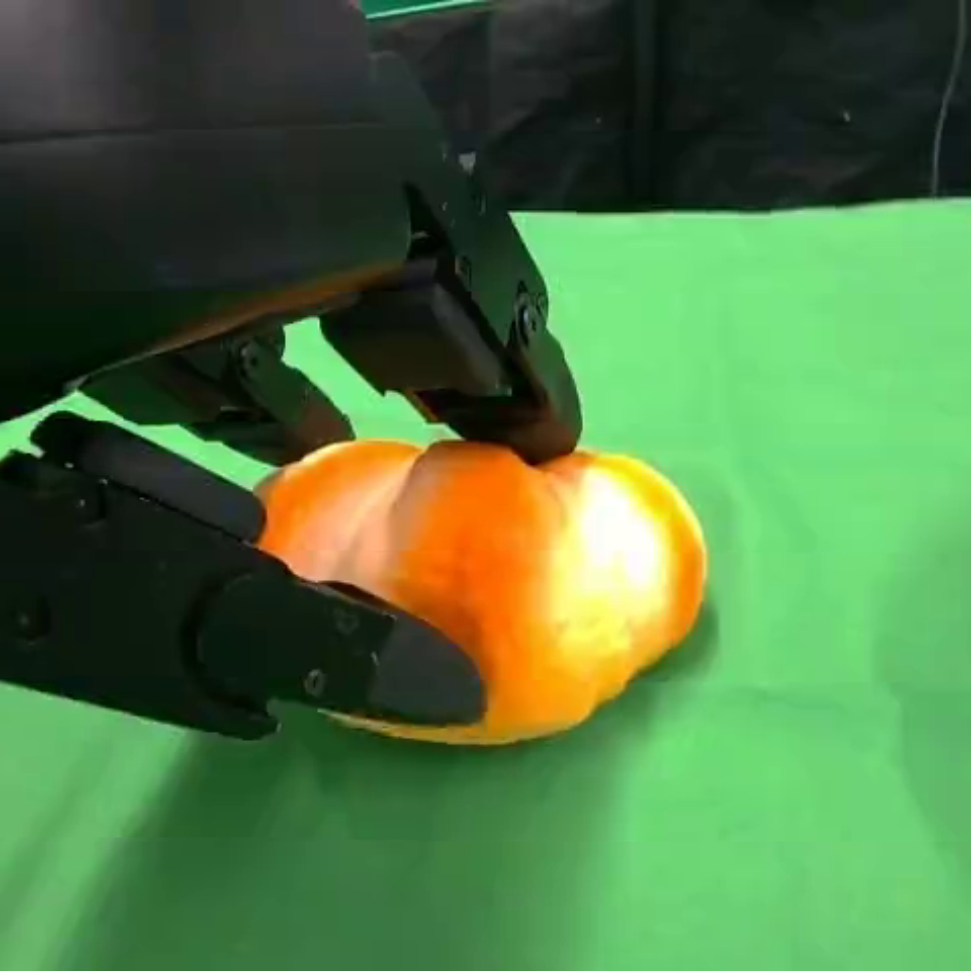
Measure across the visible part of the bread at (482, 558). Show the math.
Real size ≈ 5.3 cm
Opposite edges: (476, 745), (487, 446)
Apparent size = √((487 - 476)² + (745 - 446)²) = 299 px
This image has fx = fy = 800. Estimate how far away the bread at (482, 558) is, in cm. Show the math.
Distance = focal length · real size / apparent size = 800 · 5.3 / 299 = 14.2 cm
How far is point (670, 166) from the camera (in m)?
0.69
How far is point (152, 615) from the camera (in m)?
0.09
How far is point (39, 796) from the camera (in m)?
0.16
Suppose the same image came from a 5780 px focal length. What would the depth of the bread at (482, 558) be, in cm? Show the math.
Distance = focal length · real size / apparent size = 5780 · 5.3 / 299 = 102.5 cm
